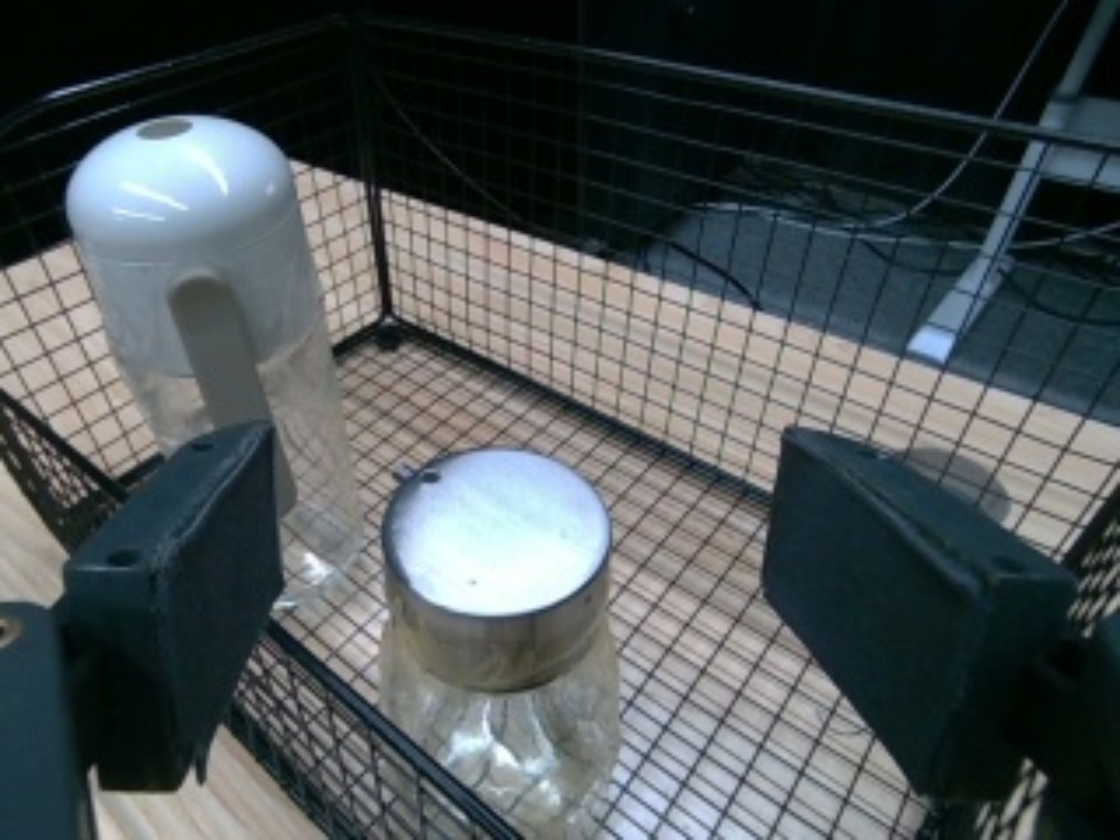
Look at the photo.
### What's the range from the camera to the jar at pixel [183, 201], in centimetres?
18.0

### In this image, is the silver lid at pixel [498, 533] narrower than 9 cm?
yes

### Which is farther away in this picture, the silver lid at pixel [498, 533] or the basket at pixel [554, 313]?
basket

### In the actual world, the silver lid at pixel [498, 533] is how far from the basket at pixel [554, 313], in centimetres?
28.7

